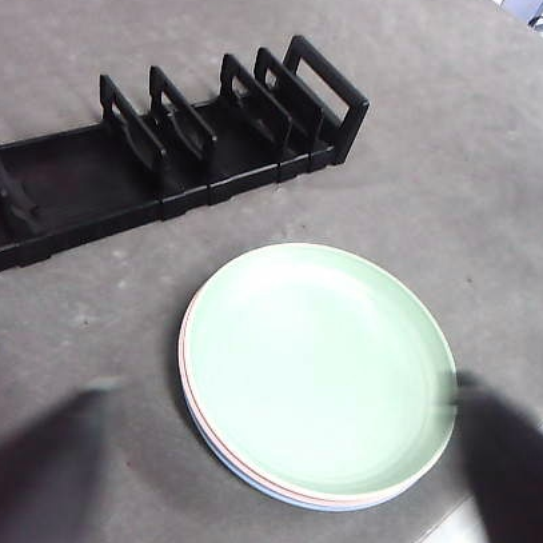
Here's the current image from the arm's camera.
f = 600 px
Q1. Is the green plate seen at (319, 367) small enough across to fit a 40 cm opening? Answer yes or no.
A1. Yes

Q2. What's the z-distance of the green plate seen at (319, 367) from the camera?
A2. Looks like 46.6 cm.

